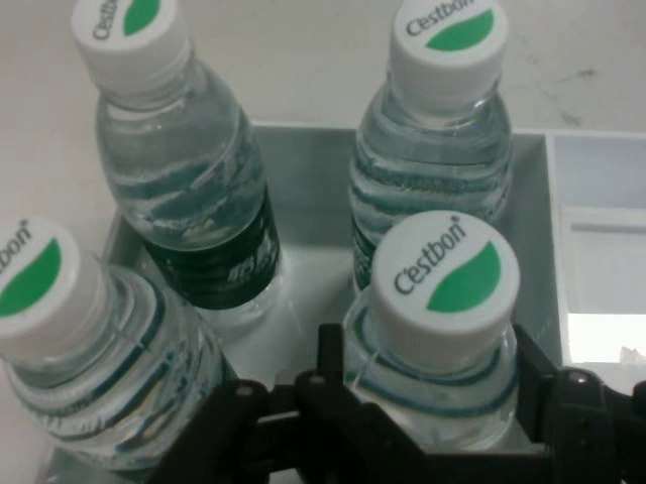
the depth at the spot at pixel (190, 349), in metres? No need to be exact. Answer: About 0.19 m
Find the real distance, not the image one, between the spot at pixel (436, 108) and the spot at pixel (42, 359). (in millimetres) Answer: About 126 mm
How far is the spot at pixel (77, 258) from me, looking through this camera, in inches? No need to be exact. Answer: About 6 in
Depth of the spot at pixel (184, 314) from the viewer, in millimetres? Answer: About 195 mm
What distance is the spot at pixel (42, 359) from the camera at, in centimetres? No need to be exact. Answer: About 15 cm
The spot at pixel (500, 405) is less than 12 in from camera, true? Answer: Yes
